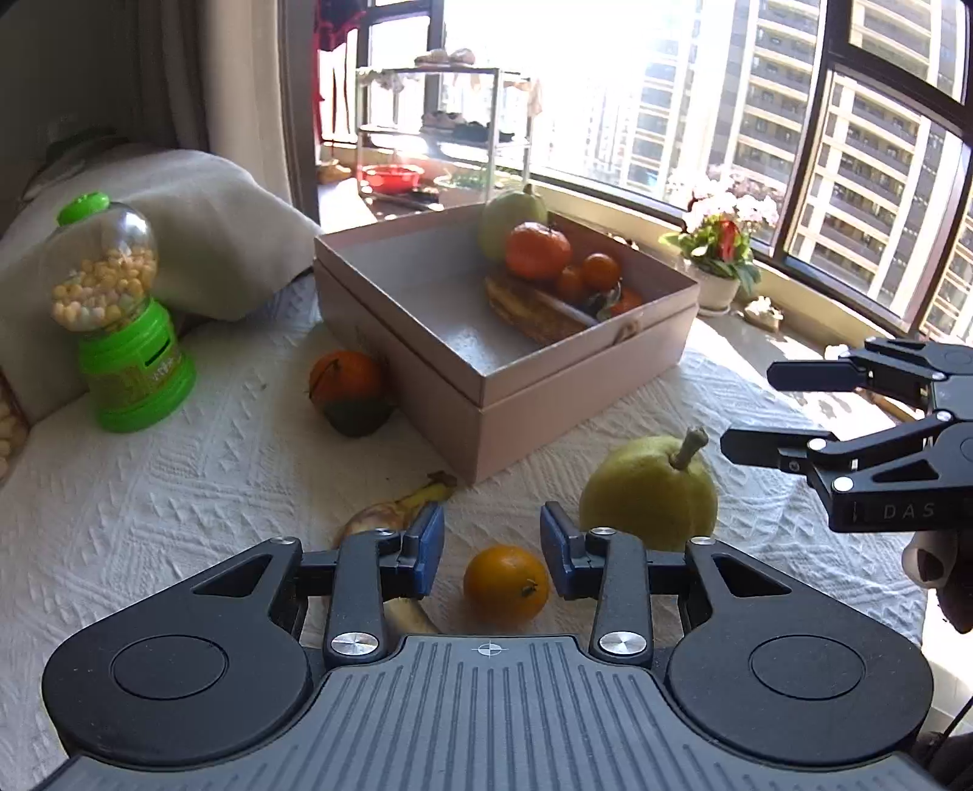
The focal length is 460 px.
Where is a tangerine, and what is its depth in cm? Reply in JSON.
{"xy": [343, 378], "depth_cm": 23.4}
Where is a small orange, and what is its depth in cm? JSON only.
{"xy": [505, 586], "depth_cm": 15.7}
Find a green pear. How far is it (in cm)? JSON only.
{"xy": [648, 487], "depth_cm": 16.4}
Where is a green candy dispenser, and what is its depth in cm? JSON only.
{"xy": [121, 317], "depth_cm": 20.3}
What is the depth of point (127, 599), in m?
0.152
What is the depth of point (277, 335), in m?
0.315
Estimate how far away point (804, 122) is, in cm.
120.5
